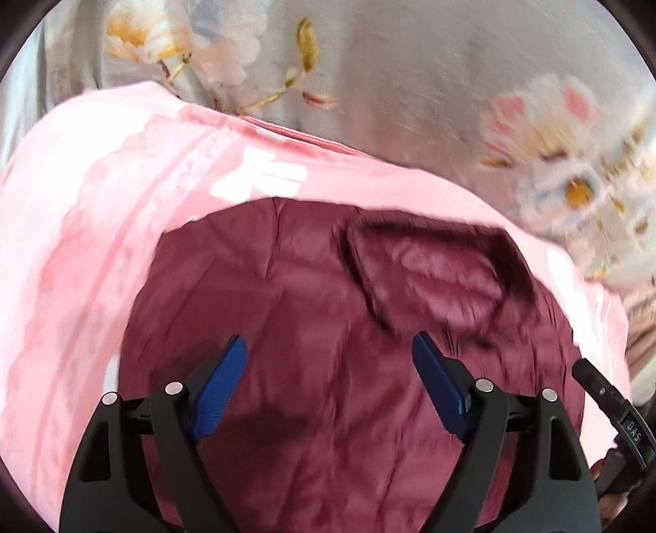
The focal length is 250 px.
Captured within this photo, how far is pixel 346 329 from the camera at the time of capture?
0.186 metres

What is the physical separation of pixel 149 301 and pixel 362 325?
15.9cm

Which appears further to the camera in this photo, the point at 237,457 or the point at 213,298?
the point at 213,298

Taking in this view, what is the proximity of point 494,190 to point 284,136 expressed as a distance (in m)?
0.338

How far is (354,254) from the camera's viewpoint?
0.708 feet

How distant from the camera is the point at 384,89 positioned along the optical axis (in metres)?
0.236

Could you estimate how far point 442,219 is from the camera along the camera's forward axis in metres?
0.222

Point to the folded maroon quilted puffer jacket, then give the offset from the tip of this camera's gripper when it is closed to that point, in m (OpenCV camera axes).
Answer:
[320,328], offset (-0.005, 0.010, 0.051)

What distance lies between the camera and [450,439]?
145 millimetres

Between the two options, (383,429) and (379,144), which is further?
(379,144)

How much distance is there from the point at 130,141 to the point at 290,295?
0.248 metres

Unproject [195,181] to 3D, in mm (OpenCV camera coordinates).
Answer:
(-138, -89, 230)

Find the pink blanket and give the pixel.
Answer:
(103, 205)

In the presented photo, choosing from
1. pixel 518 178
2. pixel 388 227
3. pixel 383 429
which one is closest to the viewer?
pixel 383 429

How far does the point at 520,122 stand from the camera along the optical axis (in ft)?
0.685

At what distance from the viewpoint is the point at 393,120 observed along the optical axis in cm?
27.5

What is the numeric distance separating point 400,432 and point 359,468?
0.039 meters

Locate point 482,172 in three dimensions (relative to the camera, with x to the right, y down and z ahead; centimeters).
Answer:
(23.5, -14.2, 31.2)

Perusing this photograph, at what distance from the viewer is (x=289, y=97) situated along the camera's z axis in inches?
10.63
